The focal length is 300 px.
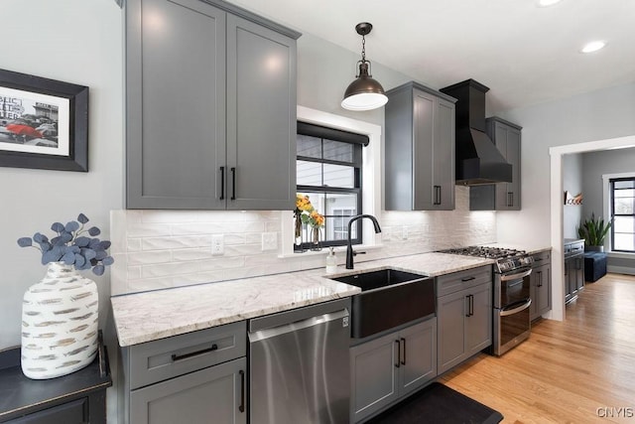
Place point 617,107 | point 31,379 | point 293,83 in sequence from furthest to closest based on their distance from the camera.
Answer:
1. point 617,107
2. point 293,83
3. point 31,379

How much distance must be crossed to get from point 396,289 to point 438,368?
92cm

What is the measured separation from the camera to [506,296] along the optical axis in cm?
305

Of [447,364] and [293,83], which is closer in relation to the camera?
[293,83]

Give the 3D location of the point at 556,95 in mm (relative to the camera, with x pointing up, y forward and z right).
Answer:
(1498, 3912, 3080)

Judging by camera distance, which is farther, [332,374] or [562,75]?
[562,75]

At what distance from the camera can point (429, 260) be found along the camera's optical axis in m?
2.96

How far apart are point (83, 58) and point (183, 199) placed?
94 centimetres

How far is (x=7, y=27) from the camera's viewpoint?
4.81 feet

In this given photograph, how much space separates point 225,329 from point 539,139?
4.71 metres

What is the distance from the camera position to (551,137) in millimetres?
4062

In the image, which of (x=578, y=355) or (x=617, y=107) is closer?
(x=578, y=355)

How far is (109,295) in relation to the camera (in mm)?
1696

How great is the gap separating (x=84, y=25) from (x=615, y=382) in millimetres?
4553

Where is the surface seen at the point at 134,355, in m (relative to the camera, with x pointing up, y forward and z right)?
(-0.56, 1.17, -0.71)

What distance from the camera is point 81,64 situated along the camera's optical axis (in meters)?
1.64

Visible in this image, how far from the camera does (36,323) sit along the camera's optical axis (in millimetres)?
1228

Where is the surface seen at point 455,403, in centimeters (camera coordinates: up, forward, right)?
(-143, 226, 103)

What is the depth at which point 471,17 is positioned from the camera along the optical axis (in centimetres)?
231

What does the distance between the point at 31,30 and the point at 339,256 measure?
2.41 meters

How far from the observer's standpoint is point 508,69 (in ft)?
10.4

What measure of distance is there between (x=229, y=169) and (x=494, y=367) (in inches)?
116

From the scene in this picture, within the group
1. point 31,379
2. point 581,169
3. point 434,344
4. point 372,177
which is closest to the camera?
point 31,379
